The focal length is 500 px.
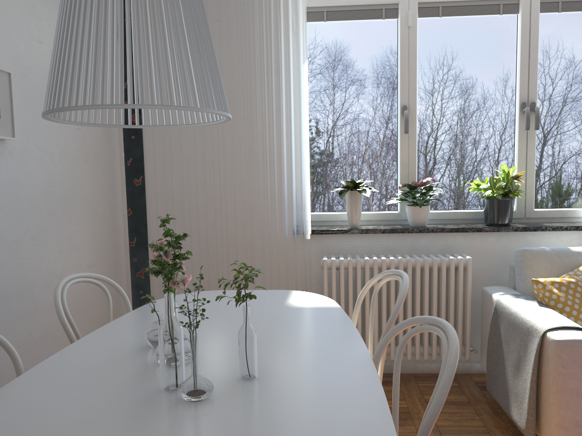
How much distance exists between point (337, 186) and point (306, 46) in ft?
2.84

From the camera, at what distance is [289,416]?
3.47 ft

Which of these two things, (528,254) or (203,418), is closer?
(203,418)

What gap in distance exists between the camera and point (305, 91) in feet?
9.88

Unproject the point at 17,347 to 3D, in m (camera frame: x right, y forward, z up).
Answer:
(-1.14, 2.10, -0.50)

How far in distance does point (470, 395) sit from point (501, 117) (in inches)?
69.5

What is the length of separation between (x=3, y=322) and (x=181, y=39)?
6.21ft

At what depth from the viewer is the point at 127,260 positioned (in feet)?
10.7

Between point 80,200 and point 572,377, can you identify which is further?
point 80,200

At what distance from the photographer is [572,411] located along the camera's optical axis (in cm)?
205

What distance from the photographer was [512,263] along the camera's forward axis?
9.67ft

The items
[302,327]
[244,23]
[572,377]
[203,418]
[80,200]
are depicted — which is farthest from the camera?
[244,23]

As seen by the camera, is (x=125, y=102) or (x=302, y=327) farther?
(x=125, y=102)

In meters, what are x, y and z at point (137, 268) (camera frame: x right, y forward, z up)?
(-1.00, 3.29, -0.27)

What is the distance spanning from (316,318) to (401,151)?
185 centimetres

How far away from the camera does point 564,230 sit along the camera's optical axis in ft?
10.0

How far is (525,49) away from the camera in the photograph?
320 centimetres

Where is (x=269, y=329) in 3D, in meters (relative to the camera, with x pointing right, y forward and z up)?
(-0.07, 1.66, -0.34)

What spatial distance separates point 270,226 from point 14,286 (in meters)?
1.47

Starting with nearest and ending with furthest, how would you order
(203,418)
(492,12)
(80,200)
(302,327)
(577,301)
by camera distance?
1. (203,418)
2. (302,327)
3. (577,301)
4. (80,200)
5. (492,12)

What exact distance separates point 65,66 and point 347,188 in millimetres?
2549

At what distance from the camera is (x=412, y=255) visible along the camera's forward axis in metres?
3.06

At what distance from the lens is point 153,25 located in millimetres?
704
